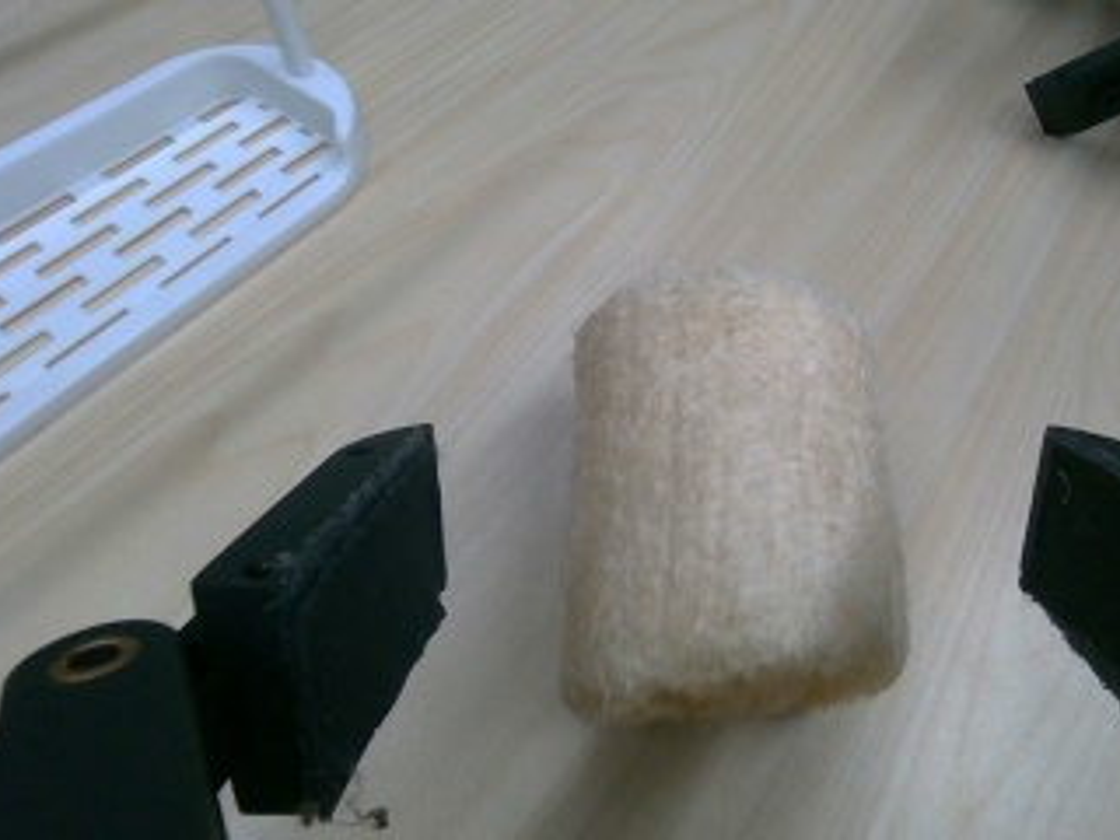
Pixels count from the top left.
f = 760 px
How wide is the loofah, so I know how far to open the claw? Answer in centimetres. Round it. Just the number.
Answer: 6
distance camera the loofah
Answer in centimetres. Round it. Just the number.
Answer: 11
